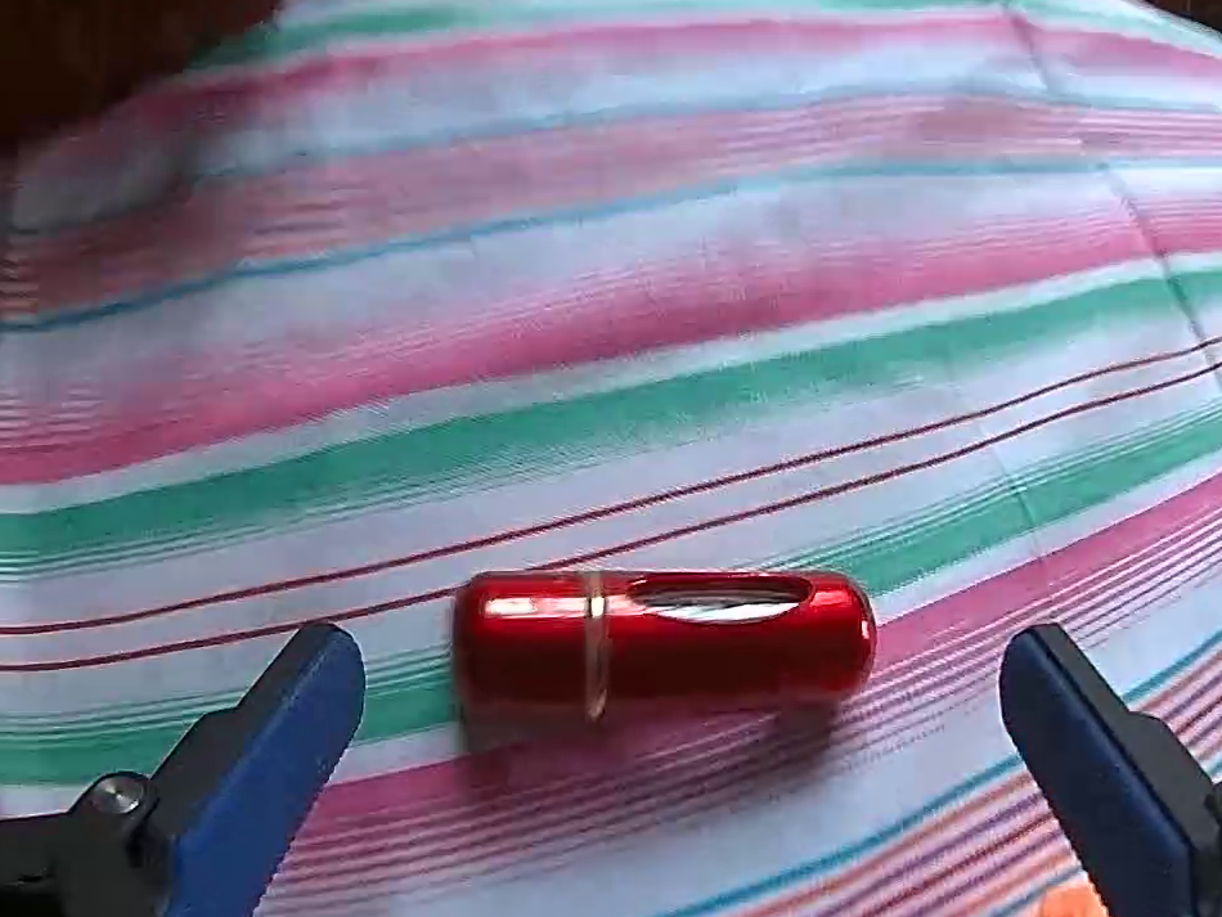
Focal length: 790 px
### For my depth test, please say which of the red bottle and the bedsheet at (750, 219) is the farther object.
Between the red bottle and the bedsheet at (750, 219), the greater distance from the camera belongs to the bedsheet.

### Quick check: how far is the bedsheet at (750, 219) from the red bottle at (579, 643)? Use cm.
In the real scene, the bedsheet at (750, 219) and the red bottle at (579, 643) are separated by 11.4 cm, point to point.

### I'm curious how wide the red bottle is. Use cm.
To grasp the red bottle, the gripper must open about 2.2 cm.

